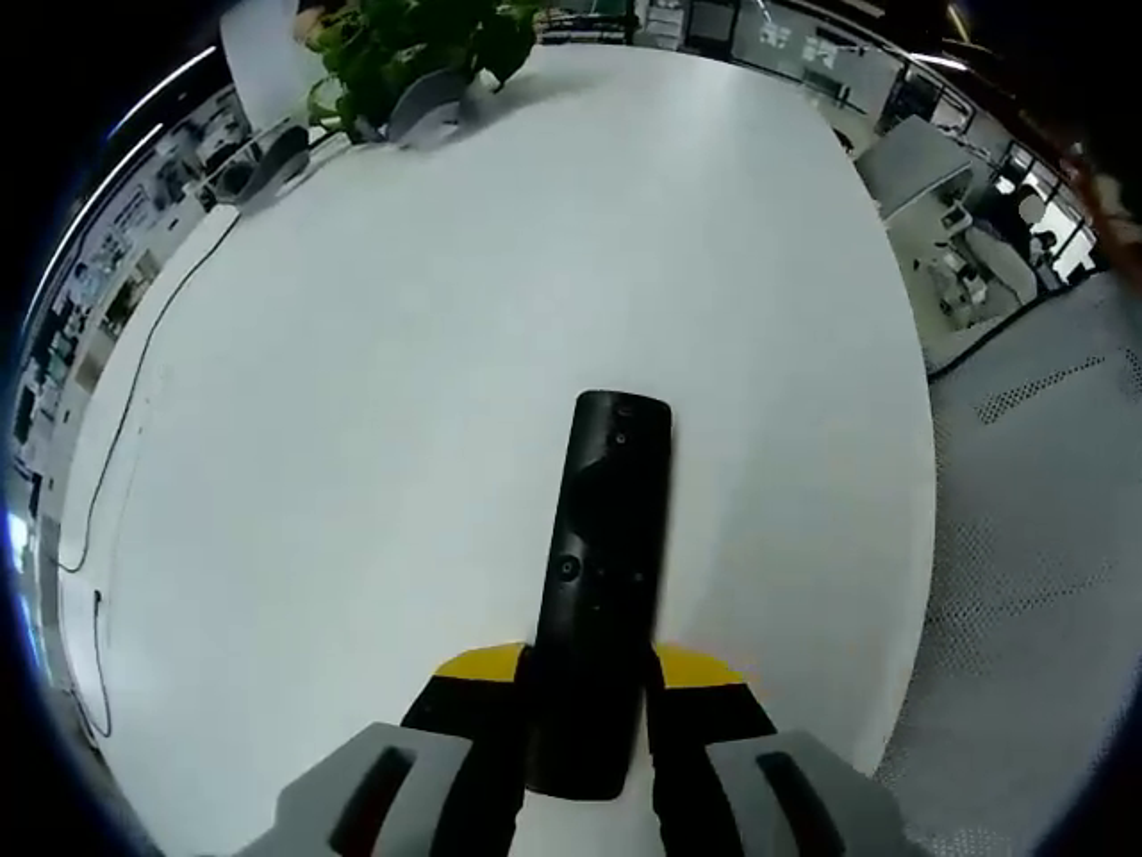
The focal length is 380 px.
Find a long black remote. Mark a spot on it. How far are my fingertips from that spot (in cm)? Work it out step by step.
Where the fingertips would meet: pixel (583, 604), depth ≈ 12.4 cm
Long black remote: pixel (593, 656), depth ≈ 10.1 cm
Forward = object depth - fingertip depth = 10.1 - 12.4 = -2.3 cm
Right of the fingertips ≈ 0.3 cm
Down from the fingertips ≈ 0.8 cm
Distance = sqrt(forward^2 + right^2 + down^2) = sqrt((-2.3)^2 + 0.3^2 + 0.8^2) = 2.5 cm
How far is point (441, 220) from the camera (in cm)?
20.5
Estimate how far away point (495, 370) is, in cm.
16.0
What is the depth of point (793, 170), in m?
0.255
